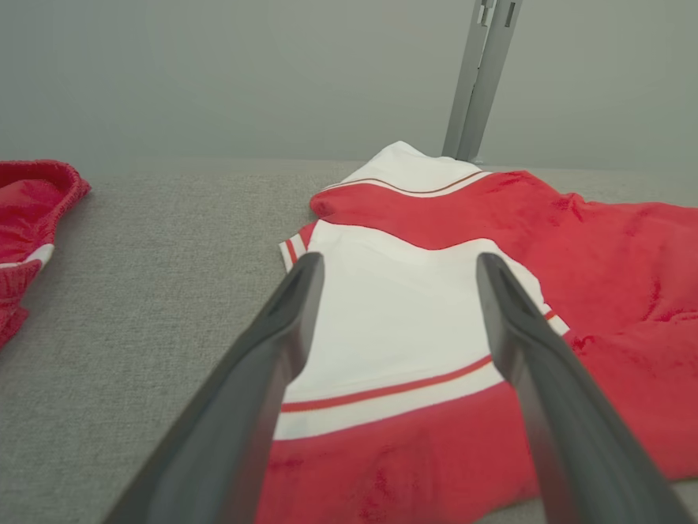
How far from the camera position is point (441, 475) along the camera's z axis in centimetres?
14.0

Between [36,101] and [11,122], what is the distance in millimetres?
56

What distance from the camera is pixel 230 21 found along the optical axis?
1.732ft

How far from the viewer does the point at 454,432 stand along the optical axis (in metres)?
0.148

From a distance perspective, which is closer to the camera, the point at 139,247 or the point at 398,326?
the point at 398,326

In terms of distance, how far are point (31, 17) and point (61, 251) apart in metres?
0.469

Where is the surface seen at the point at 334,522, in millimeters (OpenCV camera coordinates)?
(-5, 88, 133)

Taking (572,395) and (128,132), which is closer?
(572,395)

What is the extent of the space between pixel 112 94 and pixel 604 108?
82.8cm

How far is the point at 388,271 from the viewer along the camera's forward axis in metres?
0.223

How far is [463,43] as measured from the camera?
0.574m

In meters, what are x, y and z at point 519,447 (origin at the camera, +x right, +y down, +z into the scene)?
(0.067, 0.073, 0.148)

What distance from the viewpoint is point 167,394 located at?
0.581 ft

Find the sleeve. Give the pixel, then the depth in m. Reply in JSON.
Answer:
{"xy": [389, 327], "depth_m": 0.193}

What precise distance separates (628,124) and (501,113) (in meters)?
0.272

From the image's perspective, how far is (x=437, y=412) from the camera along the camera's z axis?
153 millimetres

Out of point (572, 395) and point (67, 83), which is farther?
point (67, 83)

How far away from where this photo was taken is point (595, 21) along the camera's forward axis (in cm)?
56.7
